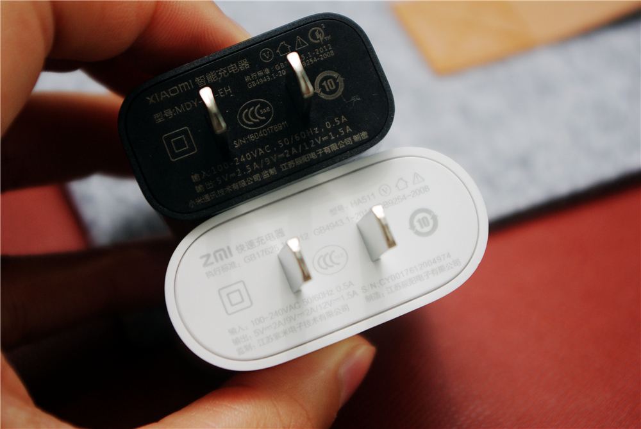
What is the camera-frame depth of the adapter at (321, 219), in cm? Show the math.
Edges: (170, 320), (480, 196)
Physical size across the line of sight ≈ 5.3 cm
Apparent size = √((480 - 170)² + (320 - 196)²) = 334 px
Focal length ≈ 1460 px
Distance from the camera = focal length × physical size / apparent size = 1460 × 5.3 / 334 = 23.2 cm
